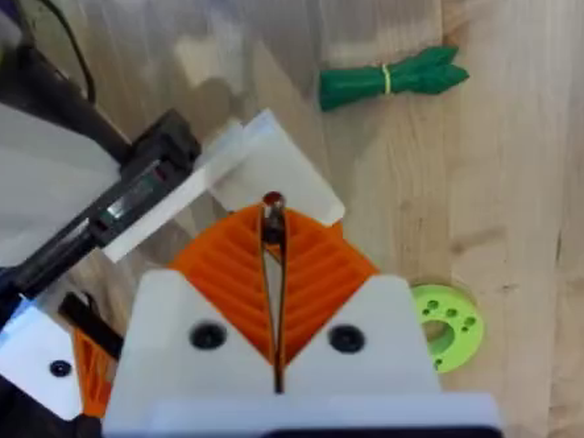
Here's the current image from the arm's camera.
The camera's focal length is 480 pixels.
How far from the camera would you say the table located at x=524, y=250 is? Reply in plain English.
The depth is 41.5 cm.
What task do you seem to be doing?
I seem to be picking up or moving a small metallic object with a reddish end over a wooden table.
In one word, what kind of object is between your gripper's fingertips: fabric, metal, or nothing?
Metal
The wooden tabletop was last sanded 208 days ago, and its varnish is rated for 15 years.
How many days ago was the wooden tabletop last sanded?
The wooden tabletop was last sanded 208 days ago.
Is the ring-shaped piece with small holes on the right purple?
No, it's lime green.
